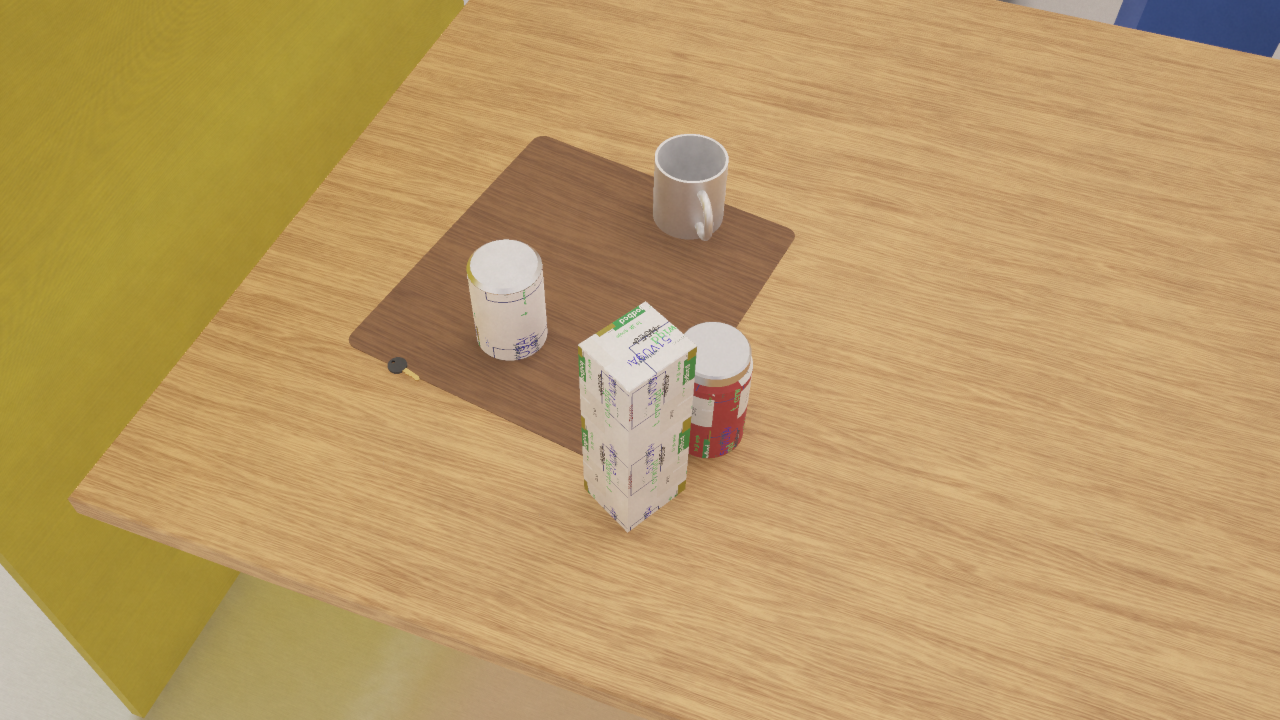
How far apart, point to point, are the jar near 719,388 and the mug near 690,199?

The distance from the jar near 719,388 to the mug near 690,199 is 30.3 cm.

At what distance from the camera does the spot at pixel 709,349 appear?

The estimated depth of the spot at pixel 709,349 from the camera is 101.4 cm.

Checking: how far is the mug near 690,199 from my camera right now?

The mug near 690,199 appears at a camera distance of 123.3 cm.

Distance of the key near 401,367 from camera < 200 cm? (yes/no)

Yes

